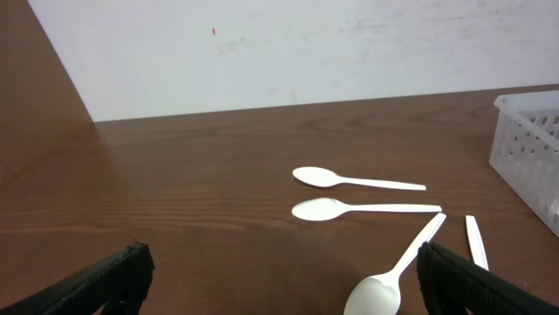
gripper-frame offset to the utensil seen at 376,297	Right: 0.082 m; down: 0.141 m; forward: 0.094 m
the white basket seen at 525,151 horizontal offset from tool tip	Right: 0.258 m
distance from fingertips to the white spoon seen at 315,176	0.293 m
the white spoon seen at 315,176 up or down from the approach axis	Down
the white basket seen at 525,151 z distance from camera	0.296 m
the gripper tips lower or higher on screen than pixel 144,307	Higher
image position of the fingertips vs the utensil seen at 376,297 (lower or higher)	Higher
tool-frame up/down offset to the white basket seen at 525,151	Down: 0.052 m
